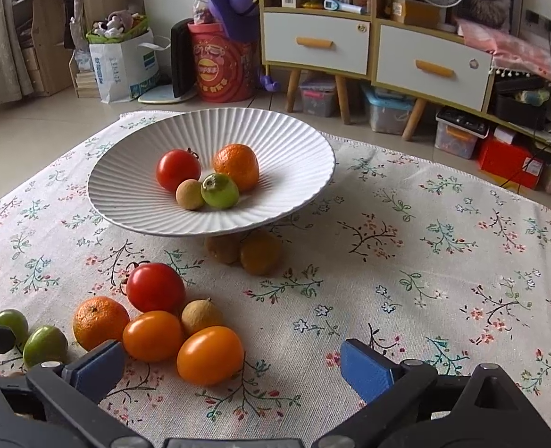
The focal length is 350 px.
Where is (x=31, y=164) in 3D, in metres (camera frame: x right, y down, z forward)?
(-0.897, -0.249, 1.070)

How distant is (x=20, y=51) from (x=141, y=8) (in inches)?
32.78

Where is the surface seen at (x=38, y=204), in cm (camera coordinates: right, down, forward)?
(-25.2, -2.8, 31.6)

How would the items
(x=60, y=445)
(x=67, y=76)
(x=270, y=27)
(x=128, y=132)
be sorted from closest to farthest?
(x=60, y=445) < (x=128, y=132) < (x=270, y=27) < (x=67, y=76)

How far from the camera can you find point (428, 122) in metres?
1.131

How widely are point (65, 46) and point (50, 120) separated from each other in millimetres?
419

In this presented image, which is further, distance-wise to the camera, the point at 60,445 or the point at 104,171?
the point at 104,171

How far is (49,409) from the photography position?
59 millimetres

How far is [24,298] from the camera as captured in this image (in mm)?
218

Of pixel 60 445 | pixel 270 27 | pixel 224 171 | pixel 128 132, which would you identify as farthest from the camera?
pixel 270 27

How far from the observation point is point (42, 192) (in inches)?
13.03

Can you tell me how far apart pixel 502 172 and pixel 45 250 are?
48.46 inches

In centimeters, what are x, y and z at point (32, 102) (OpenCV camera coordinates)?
(-144.9, -80.3, 169.0)

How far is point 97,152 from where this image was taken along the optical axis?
39.6 centimetres

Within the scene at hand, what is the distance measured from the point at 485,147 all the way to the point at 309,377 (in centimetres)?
111.4

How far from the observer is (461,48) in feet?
2.770

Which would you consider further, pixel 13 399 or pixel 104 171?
pixel 104 171

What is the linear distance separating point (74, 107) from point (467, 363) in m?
1.863

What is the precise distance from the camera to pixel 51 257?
0.832 ft

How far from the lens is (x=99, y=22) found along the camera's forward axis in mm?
1254

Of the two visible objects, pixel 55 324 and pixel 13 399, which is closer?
pixel 13 399

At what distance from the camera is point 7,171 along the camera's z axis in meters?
1.044

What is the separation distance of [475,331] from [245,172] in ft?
0.701
